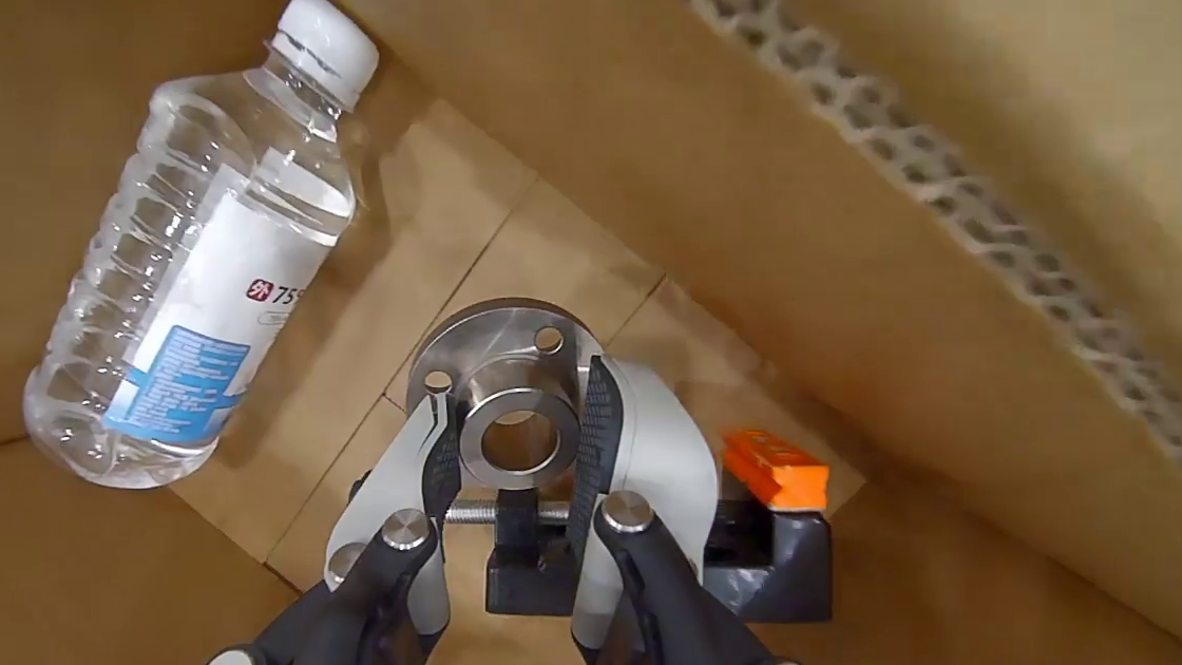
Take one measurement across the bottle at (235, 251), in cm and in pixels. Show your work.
Actual size: about 6.7 cm
Edge pixels: (111, 197), (309, 284)
Size in pixels = sqrt((309 - 111)^2 + (284 - 197)^2) = 216 px
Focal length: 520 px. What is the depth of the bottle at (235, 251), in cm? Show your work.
Depth = focal length * actual size / size in pixels = 520 * 6.7 / 216 = 16.1 cm
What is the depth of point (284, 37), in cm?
14.8
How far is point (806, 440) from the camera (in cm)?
21.0
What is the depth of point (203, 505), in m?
0.238
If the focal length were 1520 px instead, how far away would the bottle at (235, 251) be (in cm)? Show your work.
Depth = focal length * actual size / size in pixels = 1520 * 6.7 / 216 = 47.1 cm
